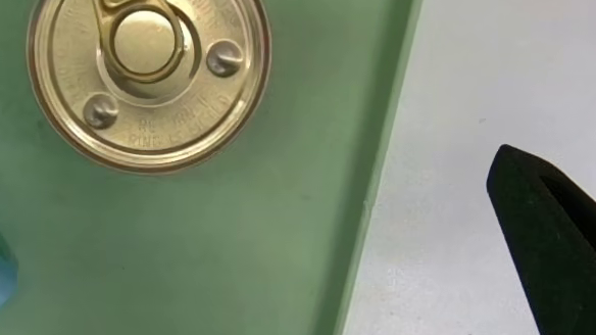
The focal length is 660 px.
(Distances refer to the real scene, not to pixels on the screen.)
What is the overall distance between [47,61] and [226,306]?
0.100 meters

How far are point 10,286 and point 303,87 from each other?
11.6 cm

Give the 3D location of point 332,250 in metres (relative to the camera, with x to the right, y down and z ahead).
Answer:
(0.010, 0.028, 0.223)

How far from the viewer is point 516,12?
223 millimetres

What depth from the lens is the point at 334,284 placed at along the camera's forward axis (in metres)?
0.224

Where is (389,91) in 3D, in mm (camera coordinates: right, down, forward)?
(27, -24, 219)

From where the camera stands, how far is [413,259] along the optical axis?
0.748 ft

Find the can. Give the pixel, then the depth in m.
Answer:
(148, 48), 0.176 m

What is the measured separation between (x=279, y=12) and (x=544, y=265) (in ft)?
0.430

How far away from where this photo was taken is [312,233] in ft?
0.728

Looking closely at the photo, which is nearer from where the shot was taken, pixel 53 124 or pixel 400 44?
pixel 53 124

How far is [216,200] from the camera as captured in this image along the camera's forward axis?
8.56 inches

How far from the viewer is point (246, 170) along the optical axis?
0.217m

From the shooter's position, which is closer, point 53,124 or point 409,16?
point 53,124

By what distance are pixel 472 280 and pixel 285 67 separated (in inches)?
3.68

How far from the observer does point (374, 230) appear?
226 mm

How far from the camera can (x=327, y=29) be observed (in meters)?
0.216

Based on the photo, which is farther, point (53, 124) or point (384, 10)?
point (384, 10)
